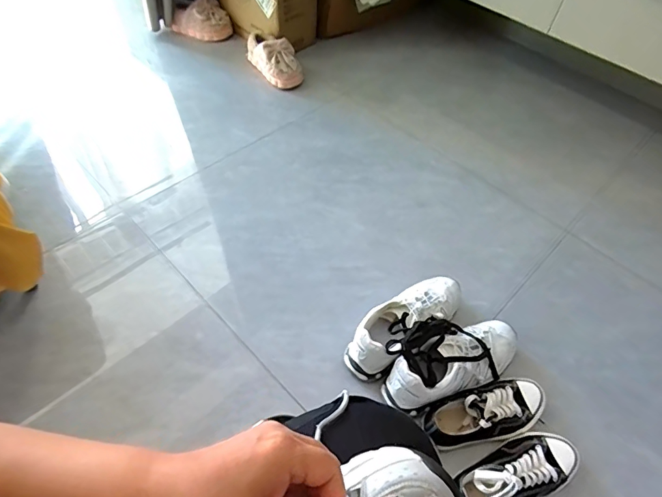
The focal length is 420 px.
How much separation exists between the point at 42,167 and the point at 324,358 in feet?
3.27

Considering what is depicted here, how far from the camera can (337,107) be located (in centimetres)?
141.5

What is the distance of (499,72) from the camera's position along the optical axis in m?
1.58

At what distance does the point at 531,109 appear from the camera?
4.730 ft

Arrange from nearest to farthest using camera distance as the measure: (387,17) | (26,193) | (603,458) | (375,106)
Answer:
(603,458), (26,193), (375,106), (387,17)

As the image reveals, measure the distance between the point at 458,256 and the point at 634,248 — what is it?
47.9 centimetres

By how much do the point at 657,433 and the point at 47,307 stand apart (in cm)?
124.7

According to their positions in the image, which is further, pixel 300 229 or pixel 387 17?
pixel 387 17

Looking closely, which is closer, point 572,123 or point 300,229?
point 300,229

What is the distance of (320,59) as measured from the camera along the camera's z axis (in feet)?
5.21

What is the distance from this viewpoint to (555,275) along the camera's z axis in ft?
3.33

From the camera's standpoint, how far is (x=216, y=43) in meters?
1.71

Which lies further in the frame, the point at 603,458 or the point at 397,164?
the point at 397,164

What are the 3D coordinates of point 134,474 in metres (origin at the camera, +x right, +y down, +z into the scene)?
(-0.112, 0.128, 0.240)

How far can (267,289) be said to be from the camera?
92.6 cm

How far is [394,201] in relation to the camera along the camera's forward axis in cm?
111.0

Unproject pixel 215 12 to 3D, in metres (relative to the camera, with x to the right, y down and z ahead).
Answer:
(-0.452, -0.921, 1.650)

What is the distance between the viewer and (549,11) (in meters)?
1.31

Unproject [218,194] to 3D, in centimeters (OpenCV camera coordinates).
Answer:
(-29.5, -14.3, 111.1)

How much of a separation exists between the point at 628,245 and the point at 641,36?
0.64 m

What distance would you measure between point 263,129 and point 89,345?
0.74 metres

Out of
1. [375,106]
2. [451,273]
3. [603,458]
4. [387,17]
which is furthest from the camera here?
[387,17]

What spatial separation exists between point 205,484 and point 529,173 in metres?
1.22
